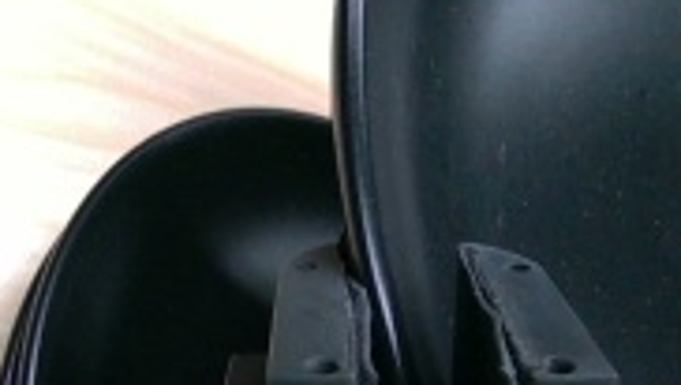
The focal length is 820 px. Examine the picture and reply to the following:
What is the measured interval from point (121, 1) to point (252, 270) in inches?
4.65

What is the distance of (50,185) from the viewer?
0.687 feet

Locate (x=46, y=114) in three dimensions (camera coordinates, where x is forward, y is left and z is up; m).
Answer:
(0.222, 0.079, 0.021)

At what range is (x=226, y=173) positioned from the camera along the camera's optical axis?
0.204m

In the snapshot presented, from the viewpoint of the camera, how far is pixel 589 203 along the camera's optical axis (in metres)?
0.182

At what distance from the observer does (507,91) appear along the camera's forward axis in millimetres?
173

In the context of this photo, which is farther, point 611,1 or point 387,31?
point 611,1

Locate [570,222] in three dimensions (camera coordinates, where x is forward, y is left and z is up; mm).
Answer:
(176, -50, -7)

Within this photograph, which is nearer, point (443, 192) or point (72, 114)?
point (443, 192)

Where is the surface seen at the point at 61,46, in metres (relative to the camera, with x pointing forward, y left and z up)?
(0.242, 0.081, 0.042)

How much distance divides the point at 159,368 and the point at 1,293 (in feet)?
0.139

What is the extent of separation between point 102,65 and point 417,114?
0.138 meters

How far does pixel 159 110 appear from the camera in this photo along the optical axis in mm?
255

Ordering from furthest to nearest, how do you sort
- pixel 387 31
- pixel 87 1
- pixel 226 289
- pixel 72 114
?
1. pixel 87 1
2. pixel 72 114
3. pixel 226 289
4. pixel 387 31

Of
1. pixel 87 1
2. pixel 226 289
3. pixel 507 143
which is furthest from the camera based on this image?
pixel 87 1

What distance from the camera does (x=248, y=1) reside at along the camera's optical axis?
330mm

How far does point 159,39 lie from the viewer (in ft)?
0.904

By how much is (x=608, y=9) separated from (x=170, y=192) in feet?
0.372

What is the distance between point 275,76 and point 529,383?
0.249 meters

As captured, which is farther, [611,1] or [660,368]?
[611,1]

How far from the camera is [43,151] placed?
21.4 centimetres

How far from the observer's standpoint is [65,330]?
150 mm
